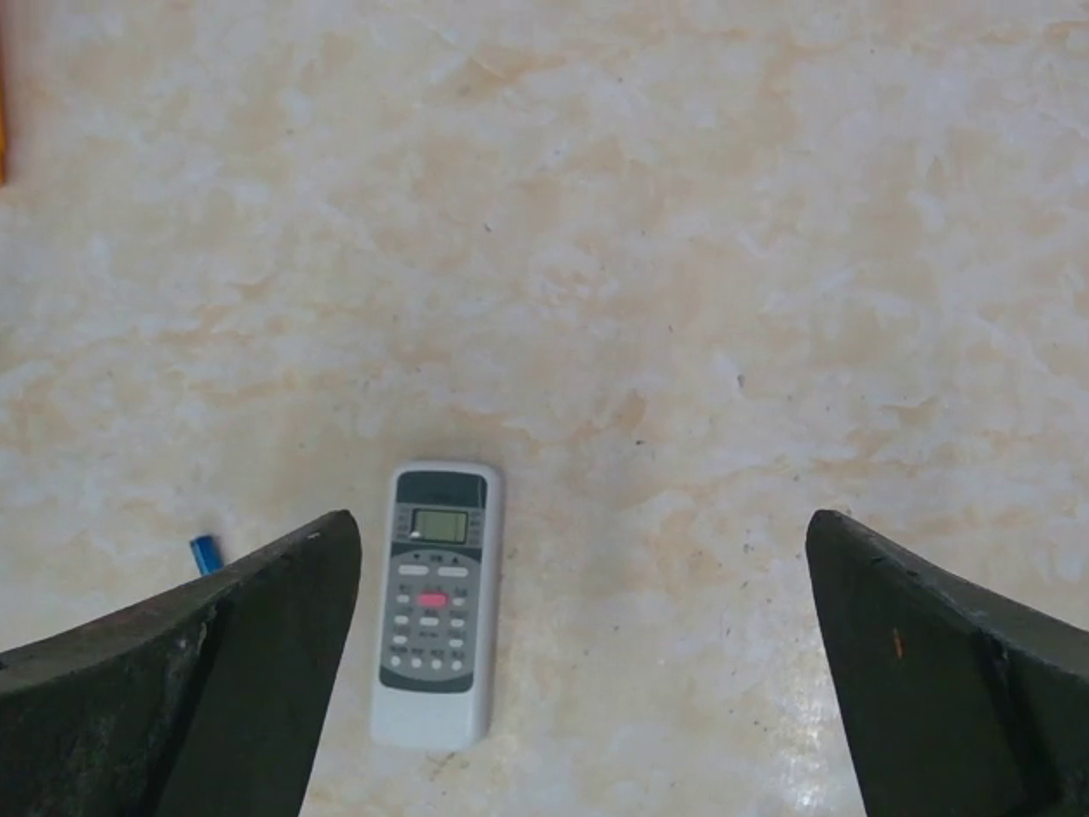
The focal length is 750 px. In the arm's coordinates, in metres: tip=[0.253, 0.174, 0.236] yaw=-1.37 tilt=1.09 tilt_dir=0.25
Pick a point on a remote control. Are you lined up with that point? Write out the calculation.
Remote control: at (436, 601)
Going straight down, the gripper lands at: (624, 565)
Offset right in the image ≈ -0.088 m
Offset up in the image ≈ -0.017 m
Image right, in the arm's axes = (cos(yaw), sin(yaw)) = (cos(-1.37), sin(-1.37)) = (0.199, -0.980)
Image up, in the arm's axes = (-sin(yaw), cos(yaw)) = (0.980, 0.199)
Move = offset right · image right + offset up · image up = -0.088 · (0.199, -0.980) + (-0.017) · (0.980, 0.199) = (-0.034, 0.083) m
New position = tip + move = (0.253, 0.174) + (-0.034, 0.083) = (0.219, 0.257) m
Distance to move = √((-0.034)² + 0.083²) = 0.090 m
Lined up (within 0.02 m)? 0.090 ≥ 0.02, so no
